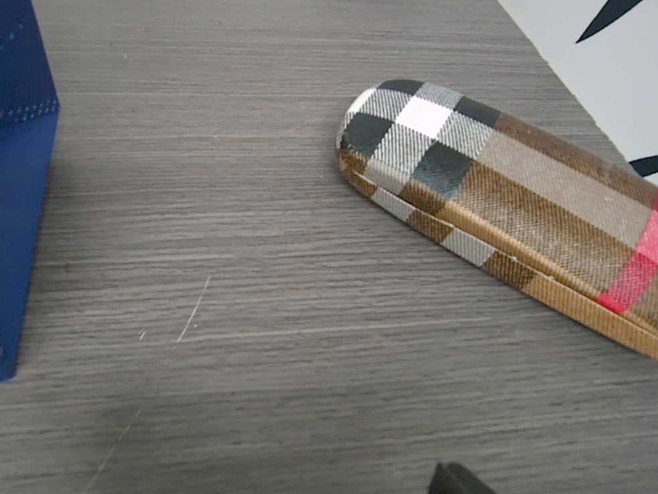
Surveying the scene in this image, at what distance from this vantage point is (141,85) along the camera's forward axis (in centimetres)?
21.7

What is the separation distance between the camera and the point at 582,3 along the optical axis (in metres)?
0.381

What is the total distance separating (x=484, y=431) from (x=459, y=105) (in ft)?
0.398

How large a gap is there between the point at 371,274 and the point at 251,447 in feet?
0.269

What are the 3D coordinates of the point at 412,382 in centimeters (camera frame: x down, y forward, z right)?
(4.5, 17.3, 2.7)

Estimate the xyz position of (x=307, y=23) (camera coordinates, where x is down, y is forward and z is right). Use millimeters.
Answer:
(-136, 293, -16)

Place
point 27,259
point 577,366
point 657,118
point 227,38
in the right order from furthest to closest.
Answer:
point 657,118, point 227,38, point 577,366, point 27,259

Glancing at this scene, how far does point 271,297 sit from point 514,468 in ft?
0.311

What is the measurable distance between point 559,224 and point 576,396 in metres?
0.059

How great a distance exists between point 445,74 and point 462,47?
3.8 centimetres

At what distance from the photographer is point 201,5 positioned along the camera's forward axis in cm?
27.5

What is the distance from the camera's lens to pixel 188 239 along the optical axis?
6.88 inches

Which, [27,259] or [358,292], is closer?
[27,259]

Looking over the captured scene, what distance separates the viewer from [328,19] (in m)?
0.303

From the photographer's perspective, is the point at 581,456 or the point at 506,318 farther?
the point at 506,318

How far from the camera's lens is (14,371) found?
127mm

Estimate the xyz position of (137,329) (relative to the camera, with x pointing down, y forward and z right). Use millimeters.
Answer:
(27, 148, -68)

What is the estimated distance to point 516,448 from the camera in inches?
6.83

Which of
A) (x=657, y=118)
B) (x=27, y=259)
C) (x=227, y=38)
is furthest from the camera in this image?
(x=657, y=118)

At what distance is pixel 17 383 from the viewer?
0.127m

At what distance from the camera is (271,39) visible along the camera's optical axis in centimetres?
27.2

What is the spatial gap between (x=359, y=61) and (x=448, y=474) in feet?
0.787

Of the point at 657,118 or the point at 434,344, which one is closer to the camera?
the point at 434,344
